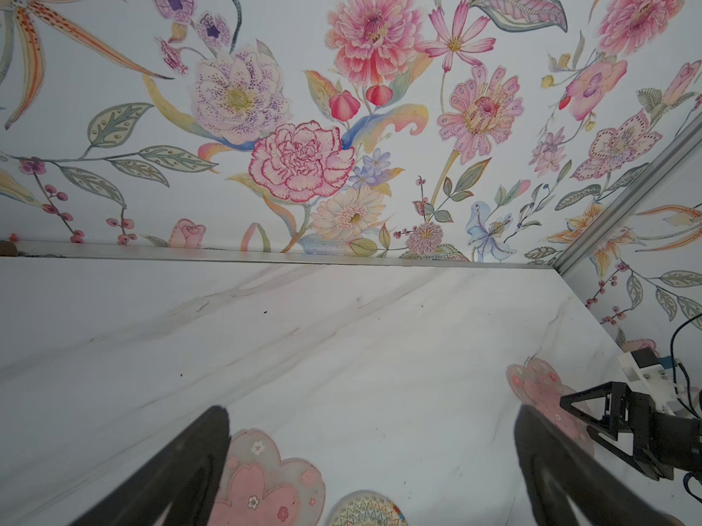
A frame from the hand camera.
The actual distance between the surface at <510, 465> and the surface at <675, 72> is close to 675 mm.
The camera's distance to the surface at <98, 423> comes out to 324 mm.
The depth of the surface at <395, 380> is 436 mm.
